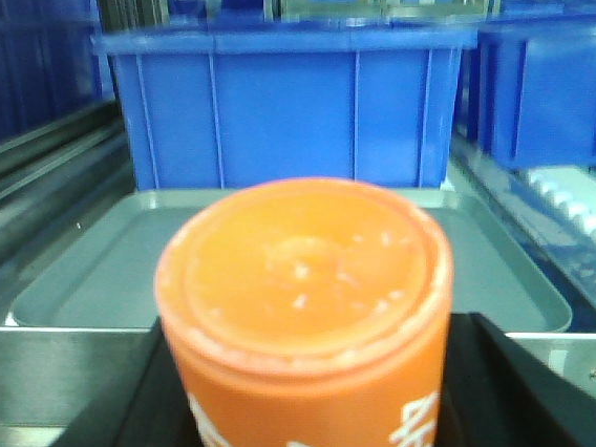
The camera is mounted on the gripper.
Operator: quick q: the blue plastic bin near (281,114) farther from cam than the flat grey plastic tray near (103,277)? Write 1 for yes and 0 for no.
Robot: 1
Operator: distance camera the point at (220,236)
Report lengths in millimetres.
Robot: 90 mm.
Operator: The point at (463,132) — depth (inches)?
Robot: 27.8 in.
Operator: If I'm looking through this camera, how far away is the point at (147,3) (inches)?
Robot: 34.0 in.
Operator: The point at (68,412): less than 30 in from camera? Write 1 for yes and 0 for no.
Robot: 1
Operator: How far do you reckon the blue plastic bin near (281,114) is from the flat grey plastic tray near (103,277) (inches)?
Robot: 8.6 in.
